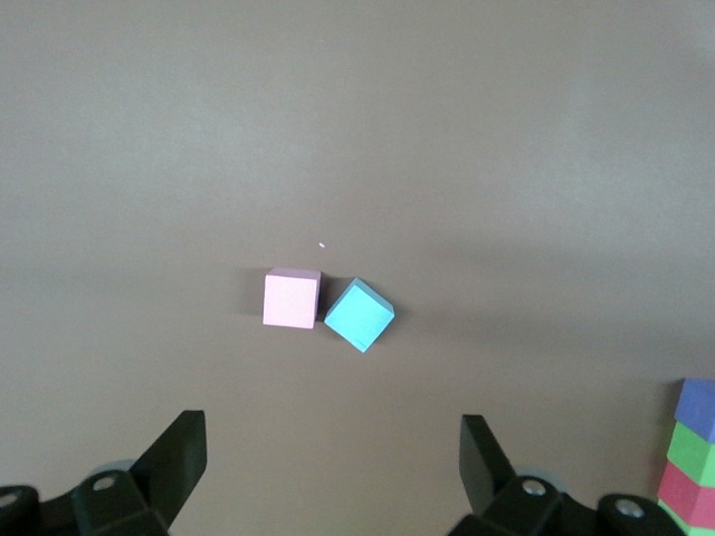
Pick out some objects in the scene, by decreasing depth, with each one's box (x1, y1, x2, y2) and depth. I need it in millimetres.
- pink cube: [658, 461, 715, 529], 564 mm
- pink cube: [263, 268, 321, 329], 518 mm
- cyan cube: [325, 278, 394, 353], 517 mm

